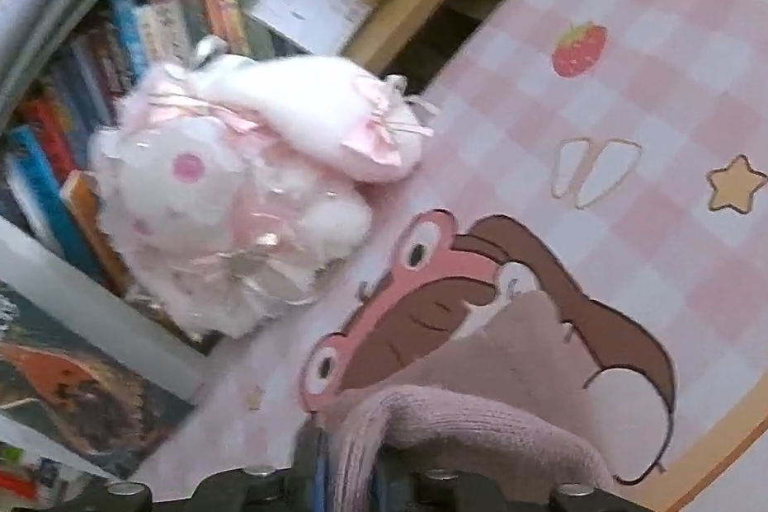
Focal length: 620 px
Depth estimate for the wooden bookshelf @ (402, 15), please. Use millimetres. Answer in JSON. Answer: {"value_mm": 397}
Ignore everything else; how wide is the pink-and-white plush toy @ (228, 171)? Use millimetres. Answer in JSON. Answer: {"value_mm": 168}
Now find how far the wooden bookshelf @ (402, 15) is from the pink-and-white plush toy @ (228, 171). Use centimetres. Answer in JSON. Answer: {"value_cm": 17.3}
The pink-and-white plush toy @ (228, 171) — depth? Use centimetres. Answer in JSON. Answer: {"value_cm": 34.6}
